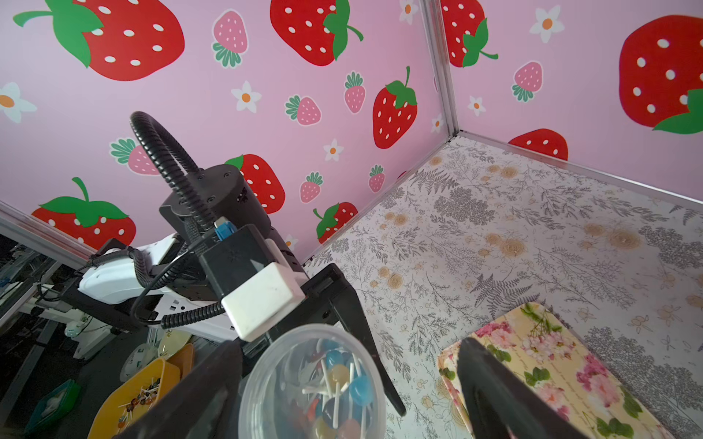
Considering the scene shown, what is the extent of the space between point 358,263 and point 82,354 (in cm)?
122.1

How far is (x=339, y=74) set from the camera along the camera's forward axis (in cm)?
64.5

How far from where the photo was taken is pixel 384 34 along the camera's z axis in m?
0.650

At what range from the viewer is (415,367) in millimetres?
476

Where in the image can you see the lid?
[312,380]

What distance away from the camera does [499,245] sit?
1.799ft

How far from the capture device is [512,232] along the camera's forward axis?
554 millimetres

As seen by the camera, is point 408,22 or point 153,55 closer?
point 153,55

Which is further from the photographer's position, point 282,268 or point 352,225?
point 352,225

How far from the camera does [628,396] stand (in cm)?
33.7

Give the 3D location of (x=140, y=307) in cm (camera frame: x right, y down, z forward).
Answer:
(-30.3, 12.6, 36.0)

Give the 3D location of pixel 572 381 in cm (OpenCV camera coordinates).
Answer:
(34.0, 23.4, 37.0)

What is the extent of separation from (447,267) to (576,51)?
466mm

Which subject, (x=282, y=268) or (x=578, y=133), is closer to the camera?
(x=282, y=268)

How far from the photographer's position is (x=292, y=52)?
575 millimetres

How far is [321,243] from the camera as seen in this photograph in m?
0.864

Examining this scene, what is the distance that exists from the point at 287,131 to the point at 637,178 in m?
0.788

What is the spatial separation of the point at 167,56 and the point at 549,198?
85.8 cm
